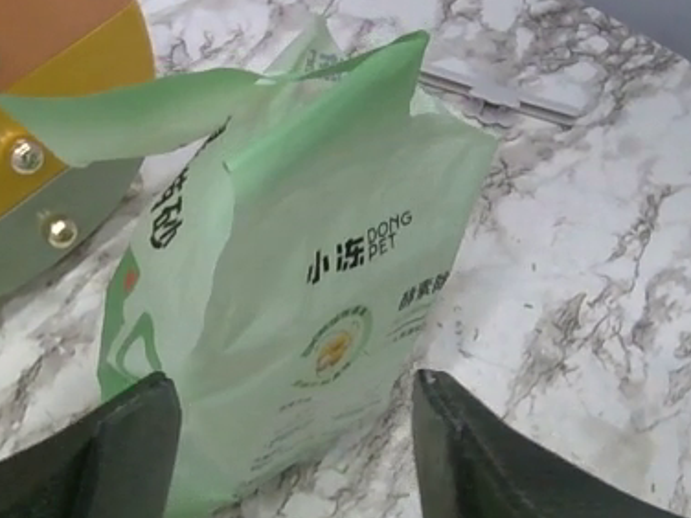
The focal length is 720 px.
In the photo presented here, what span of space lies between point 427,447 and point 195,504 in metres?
0.301

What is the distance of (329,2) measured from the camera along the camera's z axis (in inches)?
27.97

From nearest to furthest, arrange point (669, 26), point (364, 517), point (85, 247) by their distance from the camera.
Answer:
point (364, 517), point (85, 247), point (669, 26)

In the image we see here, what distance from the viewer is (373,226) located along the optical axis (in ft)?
0.993

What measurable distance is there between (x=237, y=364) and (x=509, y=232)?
355 millimetres

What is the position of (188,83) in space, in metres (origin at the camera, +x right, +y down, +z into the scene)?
(-0.064, -0.071, 0.294)

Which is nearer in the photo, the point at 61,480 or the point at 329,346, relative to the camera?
the point at 61,480

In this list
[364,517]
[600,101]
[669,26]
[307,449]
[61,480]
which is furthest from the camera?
[669,26]

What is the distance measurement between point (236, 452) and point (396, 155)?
16.2 centimetres

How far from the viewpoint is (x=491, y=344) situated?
1.740ft

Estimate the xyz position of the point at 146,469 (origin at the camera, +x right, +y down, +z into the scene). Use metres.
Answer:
(-0.034, 0.035, 0.119)

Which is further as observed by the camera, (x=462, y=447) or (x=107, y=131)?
(x=107, y=131)

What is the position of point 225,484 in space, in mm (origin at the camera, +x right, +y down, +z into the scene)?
(-64, 120, 377)

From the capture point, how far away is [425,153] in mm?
317

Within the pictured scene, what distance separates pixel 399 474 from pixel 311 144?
11.87 inches

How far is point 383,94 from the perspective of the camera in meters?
0.262

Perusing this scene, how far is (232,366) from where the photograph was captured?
28.1 centimetres

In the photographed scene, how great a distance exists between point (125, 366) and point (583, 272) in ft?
1.207

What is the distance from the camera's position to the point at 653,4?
2.407 feet

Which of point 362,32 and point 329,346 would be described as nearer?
point 329,346

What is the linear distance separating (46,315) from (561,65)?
504 millimetres

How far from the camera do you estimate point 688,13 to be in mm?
716

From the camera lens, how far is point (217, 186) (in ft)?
0.721
